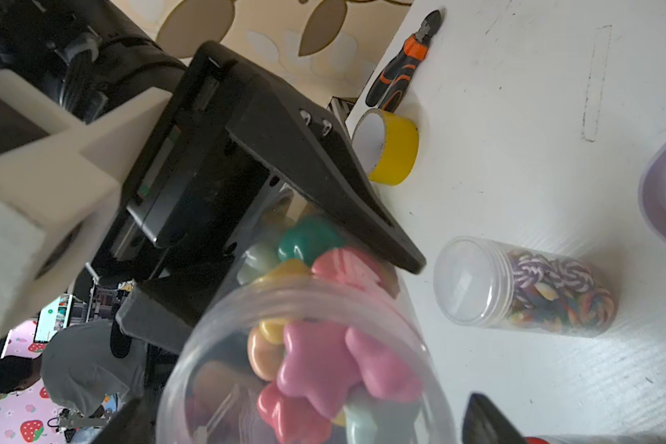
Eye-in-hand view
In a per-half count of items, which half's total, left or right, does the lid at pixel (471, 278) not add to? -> Left
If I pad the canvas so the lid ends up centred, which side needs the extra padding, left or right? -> Right
